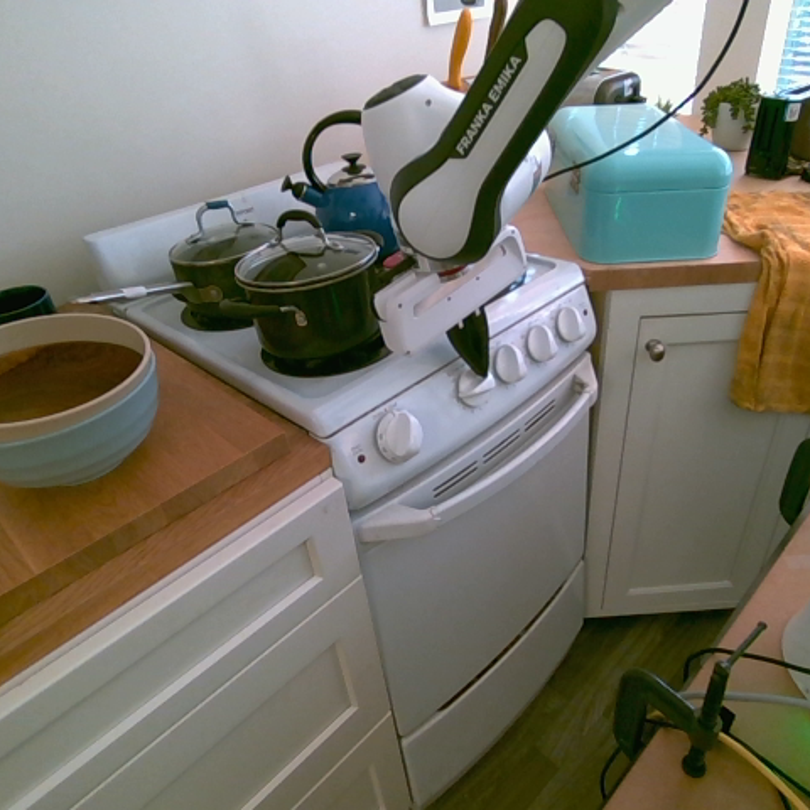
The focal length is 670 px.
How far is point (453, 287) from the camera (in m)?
0.745
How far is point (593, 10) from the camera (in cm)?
42.3
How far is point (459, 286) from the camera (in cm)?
74.8
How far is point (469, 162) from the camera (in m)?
0.511
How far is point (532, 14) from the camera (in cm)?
43.5
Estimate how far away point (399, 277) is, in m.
0.710
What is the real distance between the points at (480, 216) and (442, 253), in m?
0.048
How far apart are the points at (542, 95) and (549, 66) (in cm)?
1.8
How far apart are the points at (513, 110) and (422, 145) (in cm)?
16.8
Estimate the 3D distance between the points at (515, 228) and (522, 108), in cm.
28.8
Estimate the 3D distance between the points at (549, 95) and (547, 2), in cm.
5.5
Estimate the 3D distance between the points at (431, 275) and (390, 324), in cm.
6.8
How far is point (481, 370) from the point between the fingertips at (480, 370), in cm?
1.4
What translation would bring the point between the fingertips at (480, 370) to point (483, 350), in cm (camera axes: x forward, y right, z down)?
-2.5, 0.3, -2.4
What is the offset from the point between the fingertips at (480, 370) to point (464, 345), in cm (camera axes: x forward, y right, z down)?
-4.7, -2.1, -2.8
